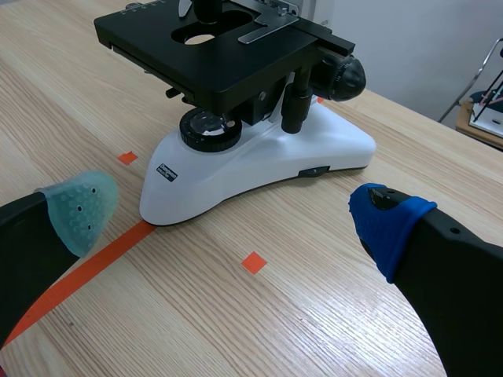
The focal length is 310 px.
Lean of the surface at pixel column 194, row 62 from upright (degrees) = 89
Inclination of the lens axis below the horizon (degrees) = 51
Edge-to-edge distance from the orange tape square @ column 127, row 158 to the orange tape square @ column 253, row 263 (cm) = 19.7
